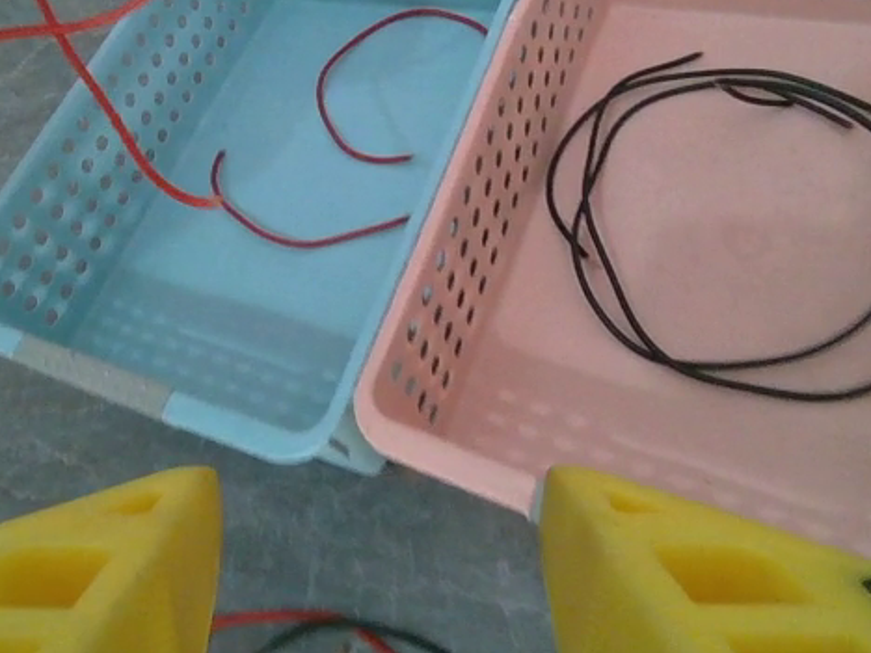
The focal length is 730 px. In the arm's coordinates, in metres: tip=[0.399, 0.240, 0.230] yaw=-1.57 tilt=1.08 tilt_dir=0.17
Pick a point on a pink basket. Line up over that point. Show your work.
Pink basket: at (494, 382)
Where the gripper would land: (557, 641)
Error right in the image ≈ -0.013 m
Error up in the image ≈ 0.097 m
Image right, in the arm's axes = (cos(yaw), sin(yaw)) = (cos(-1.57), sin(-1.57)) = (0.001, -1.000)
Image up, in the arm's axes = (-sin(yaw), cos(yaw)) = (1.000, 0.001)
Move = error right · image right + error up · image up = -0.013 · (0.001, -1.000) + 0.097 · (1.000, 0.001) = (0.097, 0.013) m
New position = tip + move = (0.399, 0.240) + (0.097, 0.013) = (0.496, 0.253) m
Length of the move = √(0.097² + 0.013²) = 0.098 m
Lined up before moving (within 0.02 m)? 0.098 ≥ 0.02, so no
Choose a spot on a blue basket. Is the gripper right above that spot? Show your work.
Blue basket: at (142, 298)
Where the gripper would land: (557, 641)
Error right in the image ≈ -0.196 m
Error up in the image ≈ 0.166 m
Image right, in the arm's axes = (cos(yaw), sin(yaw)) = (cos(-1.57), sin(-1.57)) = (0.001, -1.000)
Image up, in the arm's axes = (-sin(yaw), cos(yaw)) = (1.000, 0.001)
Move = error right · image right + error up · image up = -0.196 · (0.001, -1.000) + 0.166 · (1.000, 0.001) = (0.166, 0.196) m
New position = tip + move = (0.399, 0.240) + (0.166, 0.196) = (0.565, 0.436) m
Length of the move = √(0.166² + 0.196²) = 0.257 m
Lined up (within 0.02 m)? 0.257 ≥ 0.02, so no
